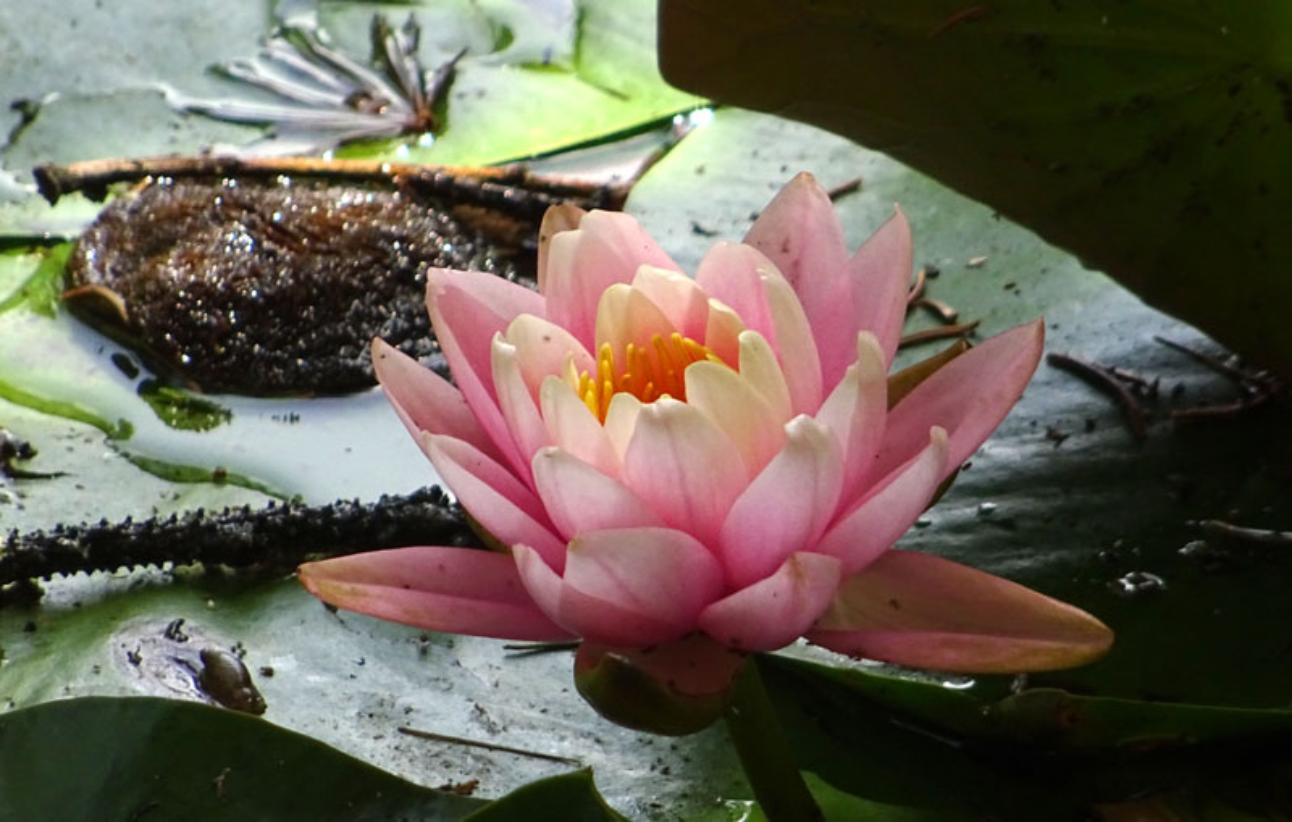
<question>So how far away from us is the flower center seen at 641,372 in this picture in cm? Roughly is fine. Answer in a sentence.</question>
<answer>I'd estimate 29 cm.</answer>
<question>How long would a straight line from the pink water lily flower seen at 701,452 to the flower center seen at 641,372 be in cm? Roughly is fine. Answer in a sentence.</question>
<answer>That's roughly 3 cm.</answer>
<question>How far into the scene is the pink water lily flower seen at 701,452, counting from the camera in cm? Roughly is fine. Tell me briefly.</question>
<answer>About 26 cm from the camera.</answer>
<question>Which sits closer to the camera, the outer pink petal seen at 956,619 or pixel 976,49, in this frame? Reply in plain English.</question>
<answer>The outer pink petal seen at 956,619, by the look of it.</answer>
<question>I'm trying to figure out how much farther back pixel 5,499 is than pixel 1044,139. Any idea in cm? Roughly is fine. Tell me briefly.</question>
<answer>5 cm, approximately.</answer>
